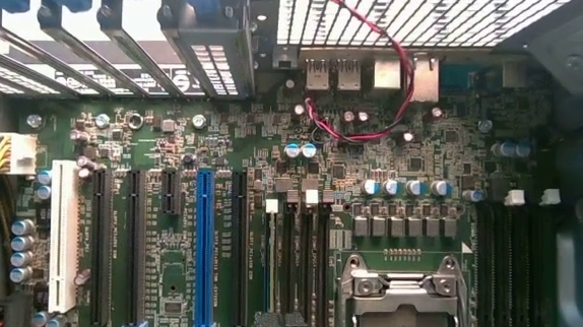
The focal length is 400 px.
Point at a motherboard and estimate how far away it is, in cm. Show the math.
Pixel: (206, 216)
Endpoints: (16, 250), (476, 226)
Size in pixels = sqrt((476 - 16)^2 + (250 - 226)^2) = 461 px
True size: about 27.3 cm
Depth = focal length * true size / size in pixels = 400 * 27.3 / 461 = 23.7 cm
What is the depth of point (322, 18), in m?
0.173
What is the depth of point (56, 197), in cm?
22.7
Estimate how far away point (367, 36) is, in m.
0.193
